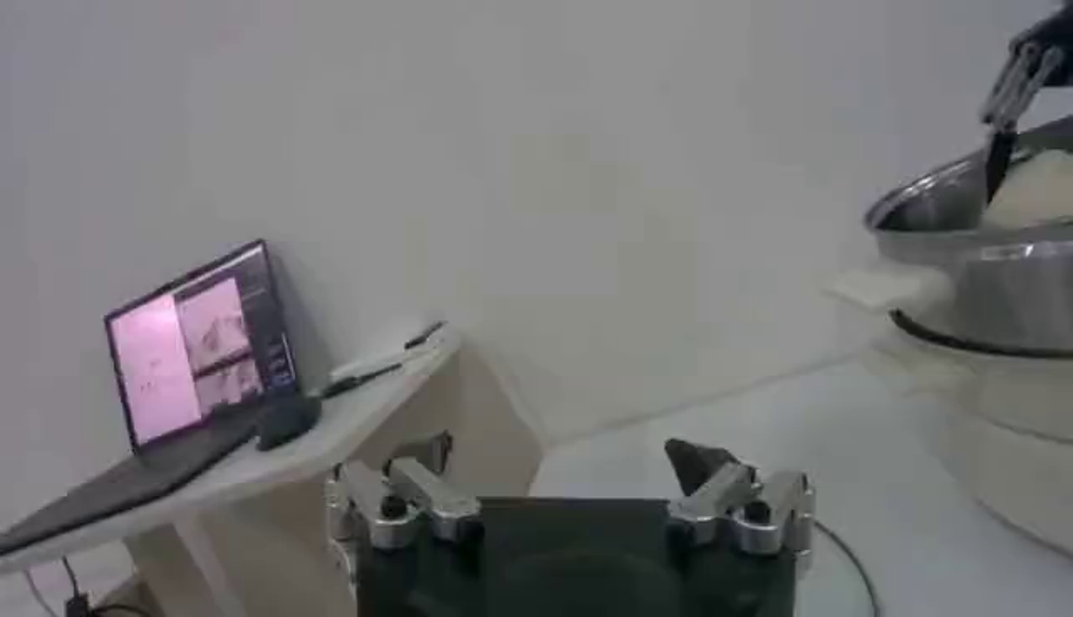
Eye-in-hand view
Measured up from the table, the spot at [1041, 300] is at 184 millimeters.
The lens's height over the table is 333 millimeters.
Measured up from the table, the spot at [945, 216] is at 186 millimeters.
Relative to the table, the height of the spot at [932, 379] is 130 millimeters.
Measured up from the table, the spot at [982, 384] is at 126 millimeters.
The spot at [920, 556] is 0 millimeters above the table.
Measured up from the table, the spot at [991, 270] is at 202 millimeters.
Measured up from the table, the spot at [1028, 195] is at 194 millimeters.
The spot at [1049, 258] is 207 millimeters above the table.
